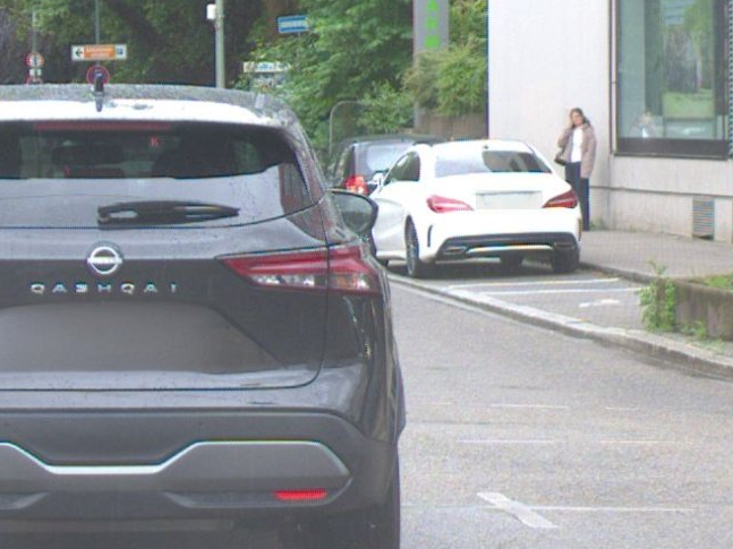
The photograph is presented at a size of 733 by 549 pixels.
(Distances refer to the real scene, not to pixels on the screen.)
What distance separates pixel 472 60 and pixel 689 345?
30387 mm

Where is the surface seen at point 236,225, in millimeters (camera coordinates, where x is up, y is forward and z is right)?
(135, 10793, -363)

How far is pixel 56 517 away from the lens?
423 inches

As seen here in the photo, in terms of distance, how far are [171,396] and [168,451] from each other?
182mm

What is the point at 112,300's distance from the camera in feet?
35.2

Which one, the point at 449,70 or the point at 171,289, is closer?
the point at 171,289

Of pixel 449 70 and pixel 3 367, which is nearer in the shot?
pixel 3 367

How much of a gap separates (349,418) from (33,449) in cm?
88

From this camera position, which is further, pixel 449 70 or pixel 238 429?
pixel 449 70

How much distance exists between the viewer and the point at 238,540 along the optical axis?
10.9 m

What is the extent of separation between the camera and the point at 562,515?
47.4 feet

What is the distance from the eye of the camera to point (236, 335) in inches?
419

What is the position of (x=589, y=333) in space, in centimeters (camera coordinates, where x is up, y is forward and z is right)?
(-46, 3050, 175)

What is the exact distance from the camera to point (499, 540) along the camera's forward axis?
13.8 metres

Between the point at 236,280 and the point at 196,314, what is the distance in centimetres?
15

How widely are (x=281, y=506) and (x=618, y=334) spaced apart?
1935 cm

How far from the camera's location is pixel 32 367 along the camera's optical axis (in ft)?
35.2

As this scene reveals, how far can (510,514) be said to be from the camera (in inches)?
570

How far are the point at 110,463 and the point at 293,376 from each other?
1.85 feet

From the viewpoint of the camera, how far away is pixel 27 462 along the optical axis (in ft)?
35.0

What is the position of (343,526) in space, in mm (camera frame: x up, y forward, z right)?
(-728, 11276, -67)
